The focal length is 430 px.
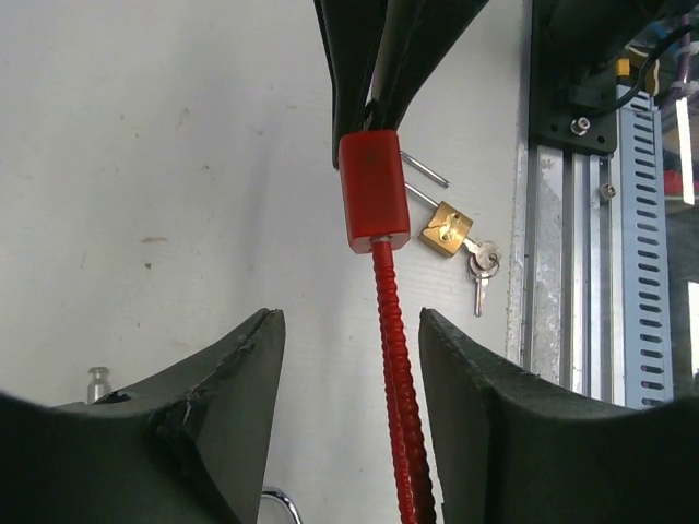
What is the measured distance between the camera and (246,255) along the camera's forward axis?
0.267m

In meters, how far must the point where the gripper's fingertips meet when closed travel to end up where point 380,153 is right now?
0.058

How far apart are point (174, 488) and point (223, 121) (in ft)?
0.859

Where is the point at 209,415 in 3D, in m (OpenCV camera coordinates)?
(-0.025, 0.027, 0.077)

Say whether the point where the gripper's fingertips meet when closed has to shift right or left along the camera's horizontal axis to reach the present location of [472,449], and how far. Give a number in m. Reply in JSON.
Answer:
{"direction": "right", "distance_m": 0.024}

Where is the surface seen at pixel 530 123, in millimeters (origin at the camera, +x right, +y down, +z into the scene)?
(138, -109, 325)

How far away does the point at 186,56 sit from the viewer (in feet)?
0.957

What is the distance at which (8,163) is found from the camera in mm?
257

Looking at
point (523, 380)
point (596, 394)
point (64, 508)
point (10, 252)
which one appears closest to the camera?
point (64, 508)

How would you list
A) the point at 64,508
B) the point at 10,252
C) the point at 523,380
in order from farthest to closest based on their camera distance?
the point at 10,252
the point at 523,380
the point at 64,508

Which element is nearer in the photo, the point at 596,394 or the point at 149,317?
the point at 149,317

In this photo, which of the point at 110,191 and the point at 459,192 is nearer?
the point at 110,191

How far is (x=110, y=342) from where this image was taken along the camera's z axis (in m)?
0.243

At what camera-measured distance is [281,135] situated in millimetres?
290

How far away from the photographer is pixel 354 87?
0.120 metres

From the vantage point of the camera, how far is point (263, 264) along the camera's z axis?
10.54 inches

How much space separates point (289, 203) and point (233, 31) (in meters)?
0.136

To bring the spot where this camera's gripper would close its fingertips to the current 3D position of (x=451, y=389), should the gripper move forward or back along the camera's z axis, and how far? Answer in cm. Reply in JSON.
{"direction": "back", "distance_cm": 4.9}

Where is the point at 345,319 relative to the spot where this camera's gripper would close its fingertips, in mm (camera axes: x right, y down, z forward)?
(-3, 15, 119)

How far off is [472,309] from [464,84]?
17.2 centimetres

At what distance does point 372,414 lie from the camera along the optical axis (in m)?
0.257

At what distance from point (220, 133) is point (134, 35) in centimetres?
9.3

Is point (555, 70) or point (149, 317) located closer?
point (149, 317)

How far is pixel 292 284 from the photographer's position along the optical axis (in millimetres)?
268

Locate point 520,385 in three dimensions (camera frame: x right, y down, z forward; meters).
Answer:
(0.032, 0.023, 0.081)

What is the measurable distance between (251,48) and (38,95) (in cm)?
14.0

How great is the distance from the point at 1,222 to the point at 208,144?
0.419 feet
